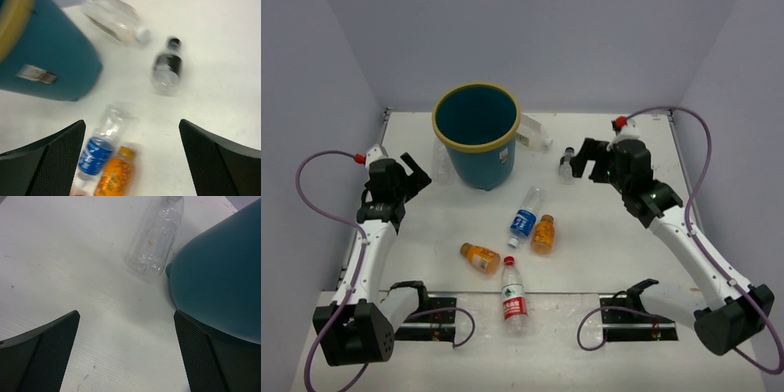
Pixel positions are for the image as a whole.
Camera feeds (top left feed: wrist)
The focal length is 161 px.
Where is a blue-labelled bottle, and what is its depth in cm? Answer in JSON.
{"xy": [98, 151], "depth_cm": 35.9}
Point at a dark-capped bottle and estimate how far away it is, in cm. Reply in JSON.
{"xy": [167, 70], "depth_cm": 34.2}
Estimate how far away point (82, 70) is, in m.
0.383
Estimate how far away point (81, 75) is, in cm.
38.5
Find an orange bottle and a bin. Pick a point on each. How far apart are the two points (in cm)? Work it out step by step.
Orange bottle: at (116, 175), depth ~ 32.9 cm
Bin: at (44, 61), depth ~ 28.8 cm
Gap in the image plane ~ 25.8 cm
Depth gap = 32.9 - 28.8 = 4.1 cm
Distance = sqrt(gap in the image plane**2 + depth gap**2) = sqrt(25.8**2 + 4.1**2) = 26.1 cm
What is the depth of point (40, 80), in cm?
31.0
